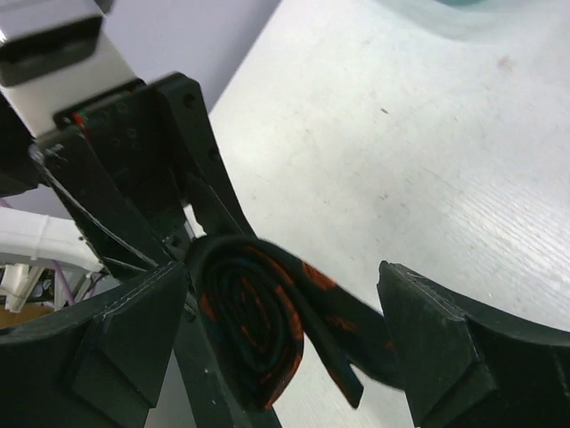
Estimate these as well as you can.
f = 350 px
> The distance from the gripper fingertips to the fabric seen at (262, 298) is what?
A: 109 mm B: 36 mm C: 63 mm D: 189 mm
B
